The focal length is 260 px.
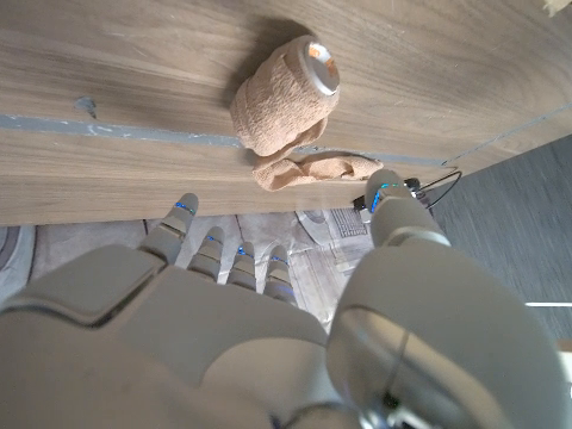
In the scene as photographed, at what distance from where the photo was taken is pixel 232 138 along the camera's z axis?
0.949 feet

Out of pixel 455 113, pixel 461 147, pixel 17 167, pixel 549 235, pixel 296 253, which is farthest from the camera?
pixel 549 235

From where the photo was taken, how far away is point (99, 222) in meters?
0.428

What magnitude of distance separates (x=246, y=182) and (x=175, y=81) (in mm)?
230

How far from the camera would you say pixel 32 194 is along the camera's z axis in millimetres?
287

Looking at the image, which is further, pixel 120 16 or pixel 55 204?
pixel 55 204

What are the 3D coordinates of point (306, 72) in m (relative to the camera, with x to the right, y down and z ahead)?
(0.012, -0.081, 0.169)

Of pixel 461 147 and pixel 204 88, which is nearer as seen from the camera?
pixel 204 88

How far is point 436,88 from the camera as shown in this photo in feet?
1.001

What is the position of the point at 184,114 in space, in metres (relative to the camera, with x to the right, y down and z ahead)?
(-0.093, -0.083, 0.234)

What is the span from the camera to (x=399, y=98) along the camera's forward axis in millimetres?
304

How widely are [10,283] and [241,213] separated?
15.48 inches

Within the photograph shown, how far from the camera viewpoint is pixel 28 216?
1.097 ft

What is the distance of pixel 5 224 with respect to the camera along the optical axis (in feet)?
1.118

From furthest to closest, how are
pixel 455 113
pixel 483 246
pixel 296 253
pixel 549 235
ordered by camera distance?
pixel 483 246 → pixel 549 235 → pixel 296 253 → pixel 455 113

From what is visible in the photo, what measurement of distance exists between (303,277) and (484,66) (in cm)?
45.0

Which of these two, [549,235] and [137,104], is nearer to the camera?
[137,104]

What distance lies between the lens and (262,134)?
0.202 metres

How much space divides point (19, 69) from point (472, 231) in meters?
1.960

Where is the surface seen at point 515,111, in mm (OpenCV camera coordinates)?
(323, -135, 420)

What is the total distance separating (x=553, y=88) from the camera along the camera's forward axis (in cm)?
37.8

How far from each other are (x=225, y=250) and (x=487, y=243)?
166.4cm

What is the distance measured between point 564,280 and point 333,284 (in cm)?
150.0
